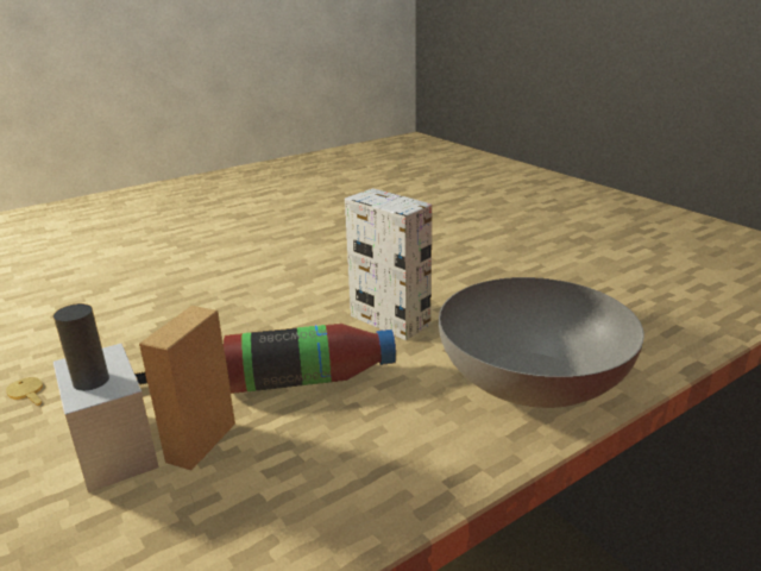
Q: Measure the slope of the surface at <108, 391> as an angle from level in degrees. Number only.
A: 0
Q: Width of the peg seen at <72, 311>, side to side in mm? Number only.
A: 24
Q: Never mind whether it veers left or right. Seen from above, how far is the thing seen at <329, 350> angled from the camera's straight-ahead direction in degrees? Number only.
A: 81
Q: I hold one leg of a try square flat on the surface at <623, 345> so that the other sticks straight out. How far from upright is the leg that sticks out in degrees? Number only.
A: 60
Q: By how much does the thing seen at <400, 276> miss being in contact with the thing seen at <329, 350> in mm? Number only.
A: 37
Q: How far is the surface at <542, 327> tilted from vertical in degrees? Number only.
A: 48
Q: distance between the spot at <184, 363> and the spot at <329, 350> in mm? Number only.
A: 131
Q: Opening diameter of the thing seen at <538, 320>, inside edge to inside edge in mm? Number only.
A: 160
